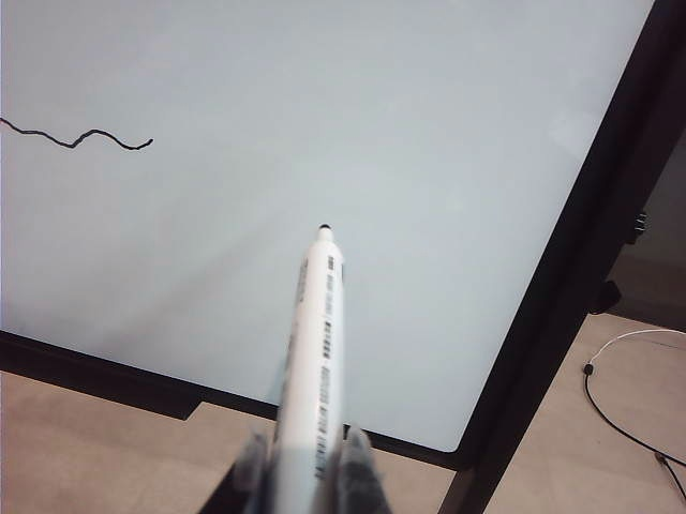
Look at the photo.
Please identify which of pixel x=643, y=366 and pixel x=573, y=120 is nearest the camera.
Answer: pixel x=573, y=120
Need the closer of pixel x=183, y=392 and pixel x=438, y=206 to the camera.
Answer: pixel x=438, y=206
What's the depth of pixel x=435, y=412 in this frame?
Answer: 39 centimetres
